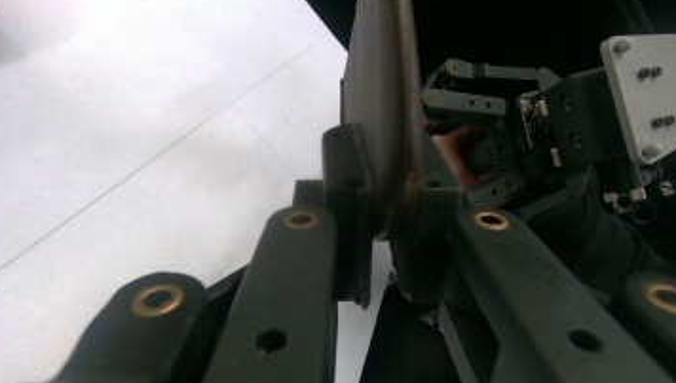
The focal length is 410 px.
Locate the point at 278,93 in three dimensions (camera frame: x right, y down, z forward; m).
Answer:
(-0.054, -0.088, 0.374)

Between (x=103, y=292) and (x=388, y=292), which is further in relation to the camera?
(x=388, y=292)

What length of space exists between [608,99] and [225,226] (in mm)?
222

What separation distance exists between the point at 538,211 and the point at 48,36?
288 millimetres

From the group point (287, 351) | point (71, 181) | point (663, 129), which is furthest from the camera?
point (71, 181)

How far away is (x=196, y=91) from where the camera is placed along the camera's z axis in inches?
11.80

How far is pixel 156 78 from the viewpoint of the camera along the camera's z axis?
0.915ft

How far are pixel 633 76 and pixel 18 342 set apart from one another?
0.925ft

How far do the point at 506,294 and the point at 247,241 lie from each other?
0.228 m

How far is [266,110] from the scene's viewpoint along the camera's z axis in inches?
13.78

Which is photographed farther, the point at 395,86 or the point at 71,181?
the point at 71,181

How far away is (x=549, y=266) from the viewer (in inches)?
2.63

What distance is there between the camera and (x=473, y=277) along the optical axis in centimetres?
7.1

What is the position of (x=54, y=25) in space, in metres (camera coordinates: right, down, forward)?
(-0.164, -0.096, 0.241)

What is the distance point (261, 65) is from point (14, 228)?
0.243m

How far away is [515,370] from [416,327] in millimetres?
334

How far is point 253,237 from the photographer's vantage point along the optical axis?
0.909ft

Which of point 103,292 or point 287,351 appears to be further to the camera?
point 103,292

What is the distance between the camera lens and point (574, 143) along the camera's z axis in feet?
0.687

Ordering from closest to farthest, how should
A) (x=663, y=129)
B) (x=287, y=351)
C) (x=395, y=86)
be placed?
(x=287, y=351), (x=395, y=86), (x=663, y=129)

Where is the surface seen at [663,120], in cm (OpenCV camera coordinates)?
(14.5, -3.2, 18.0)

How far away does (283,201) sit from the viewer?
314 millimetres

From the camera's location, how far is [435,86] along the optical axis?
227mm
